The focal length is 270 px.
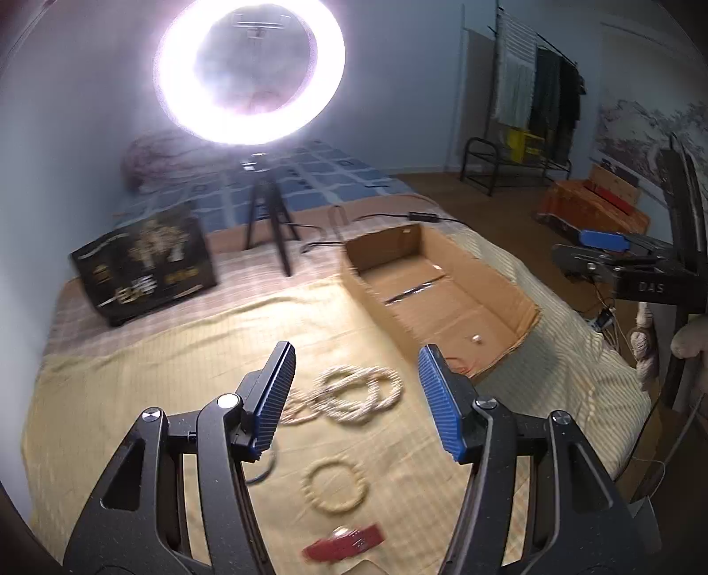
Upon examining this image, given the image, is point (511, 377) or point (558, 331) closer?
point (511, 377)

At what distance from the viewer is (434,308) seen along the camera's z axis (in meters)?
0.379

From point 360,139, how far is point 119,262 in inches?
67.87

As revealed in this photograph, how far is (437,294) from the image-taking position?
40.1 cm

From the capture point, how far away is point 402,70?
145.7 cm

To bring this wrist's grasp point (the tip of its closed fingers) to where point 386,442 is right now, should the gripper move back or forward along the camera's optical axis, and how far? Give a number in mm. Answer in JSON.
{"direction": "forward", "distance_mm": 105}

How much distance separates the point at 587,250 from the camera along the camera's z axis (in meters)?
0.145

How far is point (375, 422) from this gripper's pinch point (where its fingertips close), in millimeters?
168

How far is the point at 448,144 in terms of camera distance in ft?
6.506

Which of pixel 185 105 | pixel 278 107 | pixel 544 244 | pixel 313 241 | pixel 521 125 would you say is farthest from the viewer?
pixel 521 125

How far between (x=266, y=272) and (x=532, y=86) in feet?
7.848

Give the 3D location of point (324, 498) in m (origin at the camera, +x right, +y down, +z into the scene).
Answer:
(-0.028, 0.200, 0.189)

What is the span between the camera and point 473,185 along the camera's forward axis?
6.161ft

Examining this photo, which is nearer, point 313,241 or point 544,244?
point 313,241

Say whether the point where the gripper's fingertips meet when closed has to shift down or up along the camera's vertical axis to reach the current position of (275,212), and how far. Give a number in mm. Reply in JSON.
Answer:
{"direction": "up", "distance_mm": 141}

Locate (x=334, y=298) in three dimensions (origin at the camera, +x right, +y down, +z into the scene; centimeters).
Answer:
(-2.9, 2.7, 39.6)

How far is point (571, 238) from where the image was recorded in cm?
127.4

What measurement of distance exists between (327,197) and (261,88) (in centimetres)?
44.1

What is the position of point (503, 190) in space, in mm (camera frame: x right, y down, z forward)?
(1180, -699, 1846)

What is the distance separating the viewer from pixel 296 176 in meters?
0.904

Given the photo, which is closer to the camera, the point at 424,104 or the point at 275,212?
the point at 275,212

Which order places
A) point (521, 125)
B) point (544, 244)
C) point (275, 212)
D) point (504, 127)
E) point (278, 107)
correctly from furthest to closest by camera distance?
point (504, 127)
point (521, 125)
point (544, 244)
point (275, 212)
point (278, 107)

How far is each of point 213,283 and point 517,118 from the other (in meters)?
2.274

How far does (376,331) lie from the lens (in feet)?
1.145

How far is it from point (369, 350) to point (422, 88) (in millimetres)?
2009

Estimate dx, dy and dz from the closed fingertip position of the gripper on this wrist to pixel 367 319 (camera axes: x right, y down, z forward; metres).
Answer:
(0.017, 0.019, 0.235)

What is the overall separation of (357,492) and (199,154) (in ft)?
3.854
